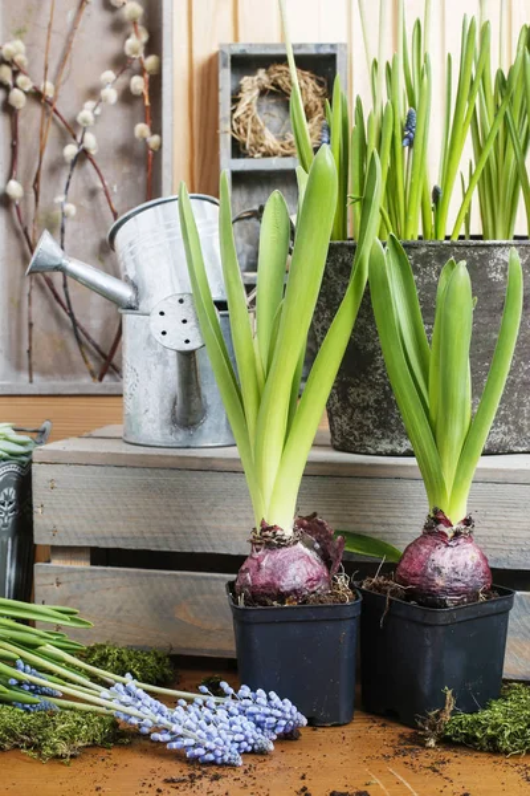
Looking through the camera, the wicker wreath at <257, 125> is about 159 centimeters away.
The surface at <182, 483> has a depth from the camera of 113 centimeters.
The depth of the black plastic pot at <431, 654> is 98 centimeters.
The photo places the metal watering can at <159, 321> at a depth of 116 centimeters.
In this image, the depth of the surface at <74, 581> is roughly 115 centimeters.
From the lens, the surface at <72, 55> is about 162 centimeters away.
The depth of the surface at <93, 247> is 162 centimeters.
